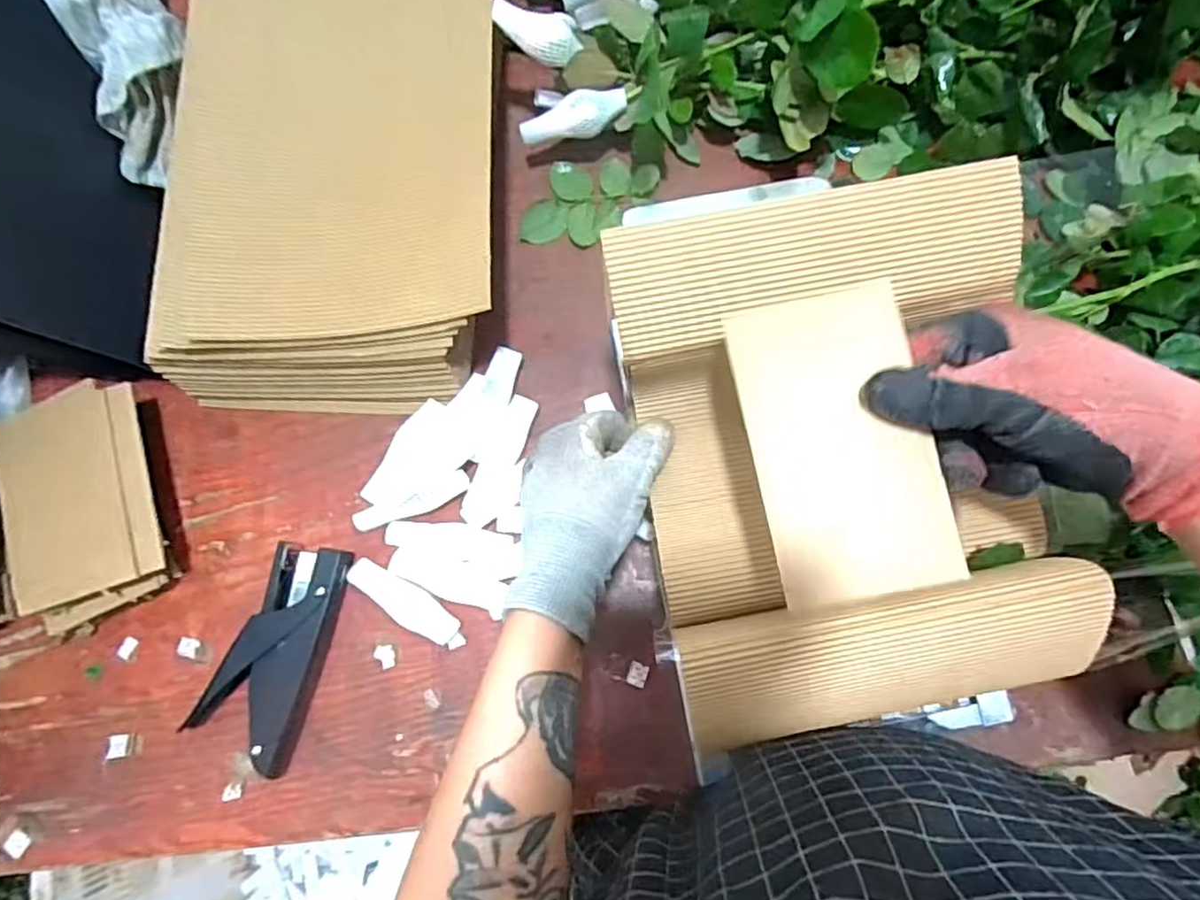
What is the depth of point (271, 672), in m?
0.450
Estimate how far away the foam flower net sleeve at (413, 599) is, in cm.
47.5
